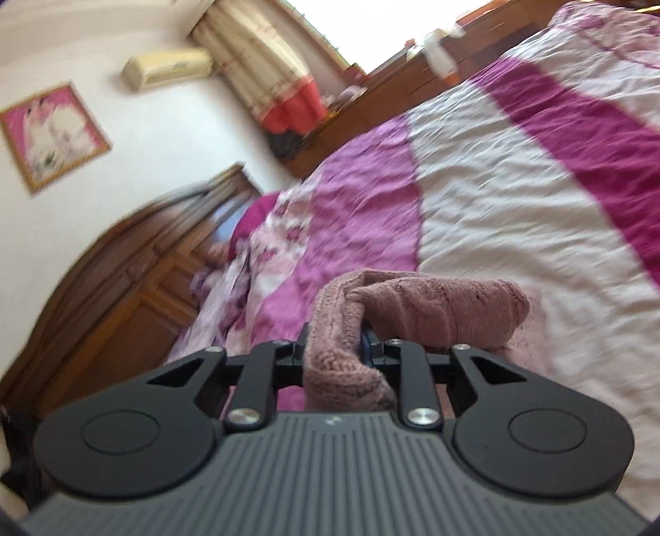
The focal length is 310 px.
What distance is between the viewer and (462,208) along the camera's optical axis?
51.0 centimetres

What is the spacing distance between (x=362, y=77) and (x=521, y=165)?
222.9cm

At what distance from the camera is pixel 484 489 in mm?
35

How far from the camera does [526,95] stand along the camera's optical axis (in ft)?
1.904

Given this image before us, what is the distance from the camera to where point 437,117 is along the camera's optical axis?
2.842 feet

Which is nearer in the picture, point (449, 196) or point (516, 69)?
point (449, 196)

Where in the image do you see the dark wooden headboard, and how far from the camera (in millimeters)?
(124,280), 1165 millimeters

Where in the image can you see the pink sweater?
(433, 305)

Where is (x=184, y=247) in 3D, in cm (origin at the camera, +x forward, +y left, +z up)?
(143.9, 76.5, 4.2)

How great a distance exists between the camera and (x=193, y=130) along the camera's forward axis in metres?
1.881

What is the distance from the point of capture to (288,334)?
0.592 m

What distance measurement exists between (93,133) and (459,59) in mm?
2299

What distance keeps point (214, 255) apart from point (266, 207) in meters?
0.335

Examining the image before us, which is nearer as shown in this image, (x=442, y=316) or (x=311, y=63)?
(x=442, y=316)

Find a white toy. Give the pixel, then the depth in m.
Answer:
(441, 50), 1.566 m

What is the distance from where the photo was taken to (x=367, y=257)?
0.623 m

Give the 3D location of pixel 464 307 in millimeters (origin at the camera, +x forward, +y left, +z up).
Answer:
(146, -66, -27)

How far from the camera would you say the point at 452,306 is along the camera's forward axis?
5.70 inches

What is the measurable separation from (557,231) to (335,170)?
0.966 m

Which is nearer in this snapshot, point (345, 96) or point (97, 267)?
point (97, 267)
